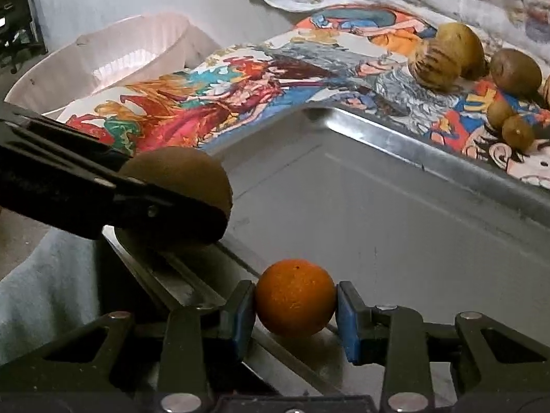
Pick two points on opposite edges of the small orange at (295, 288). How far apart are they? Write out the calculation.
Real size: about 2.9 cm
Edge pixels: (295, 259), (295, 338)
Apparent size = 338 - 259 = 79 px
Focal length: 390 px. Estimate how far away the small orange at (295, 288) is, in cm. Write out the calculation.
Depth = focal length * real size / apparent size = 390 * 2.9 / 79 = 14.3 cm
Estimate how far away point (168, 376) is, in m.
0.061
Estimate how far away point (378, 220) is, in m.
0.232
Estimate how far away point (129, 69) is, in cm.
107.0
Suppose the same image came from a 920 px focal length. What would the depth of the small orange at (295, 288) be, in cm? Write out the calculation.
Depth = focal length * real size / apparent size = 920 * 2.9 / 79 = 33.8 cm
